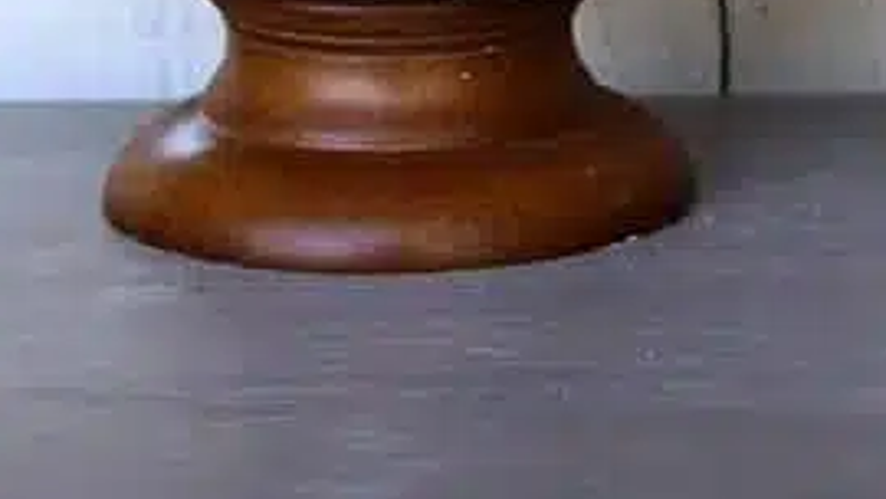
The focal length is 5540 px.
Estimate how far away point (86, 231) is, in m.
1.305
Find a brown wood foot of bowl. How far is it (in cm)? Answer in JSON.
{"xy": [398, 142], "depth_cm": 127.2}
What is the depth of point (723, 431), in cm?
115.1
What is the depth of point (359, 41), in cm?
127.0
